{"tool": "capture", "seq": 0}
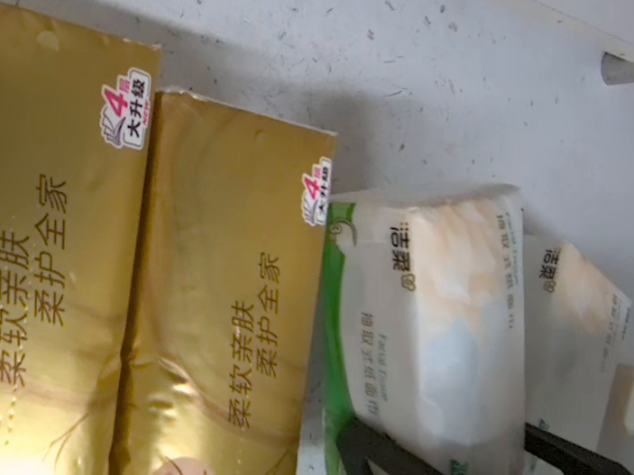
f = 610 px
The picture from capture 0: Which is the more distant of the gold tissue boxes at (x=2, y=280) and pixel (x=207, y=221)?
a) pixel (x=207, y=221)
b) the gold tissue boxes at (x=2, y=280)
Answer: a
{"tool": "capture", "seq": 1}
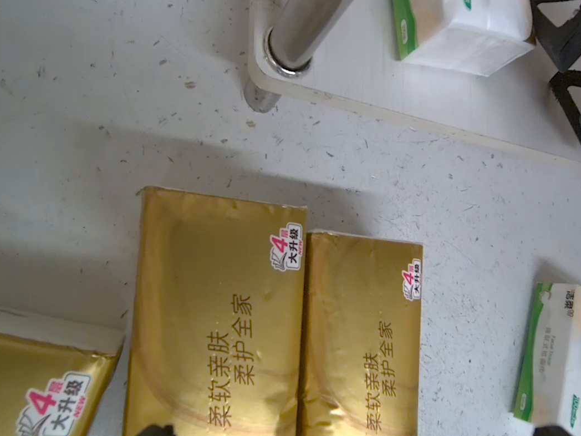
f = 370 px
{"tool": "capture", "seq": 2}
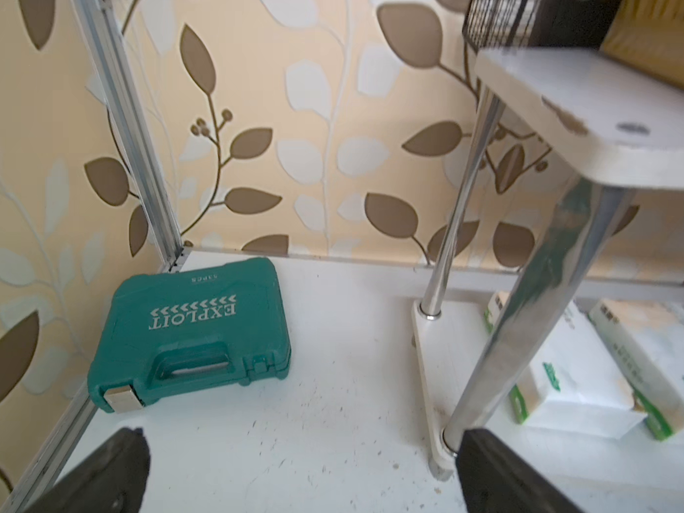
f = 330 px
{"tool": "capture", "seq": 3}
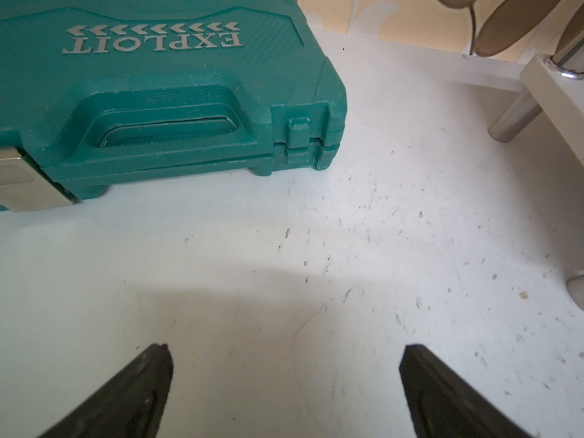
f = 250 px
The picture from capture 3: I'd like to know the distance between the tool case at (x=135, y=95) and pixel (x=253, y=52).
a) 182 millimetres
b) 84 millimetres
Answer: b
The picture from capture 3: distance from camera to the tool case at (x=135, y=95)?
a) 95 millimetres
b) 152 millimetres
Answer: b
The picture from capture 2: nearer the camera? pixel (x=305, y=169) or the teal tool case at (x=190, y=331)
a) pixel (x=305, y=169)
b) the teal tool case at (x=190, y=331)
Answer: b
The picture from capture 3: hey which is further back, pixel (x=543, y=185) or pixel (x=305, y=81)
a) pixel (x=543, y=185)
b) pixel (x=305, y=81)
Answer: a
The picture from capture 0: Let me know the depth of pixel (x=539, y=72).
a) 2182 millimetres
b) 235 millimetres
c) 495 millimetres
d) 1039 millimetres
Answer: c
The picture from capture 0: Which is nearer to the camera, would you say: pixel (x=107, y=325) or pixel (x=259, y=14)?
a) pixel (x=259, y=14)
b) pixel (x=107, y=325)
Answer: b
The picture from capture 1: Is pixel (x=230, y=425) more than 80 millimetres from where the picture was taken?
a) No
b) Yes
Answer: b
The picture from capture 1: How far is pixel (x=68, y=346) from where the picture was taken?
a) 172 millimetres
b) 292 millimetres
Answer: a
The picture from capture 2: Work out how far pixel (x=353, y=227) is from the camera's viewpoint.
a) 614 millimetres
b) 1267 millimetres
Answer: a
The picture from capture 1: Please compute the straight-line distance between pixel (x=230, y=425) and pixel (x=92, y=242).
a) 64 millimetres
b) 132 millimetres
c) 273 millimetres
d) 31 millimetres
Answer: b
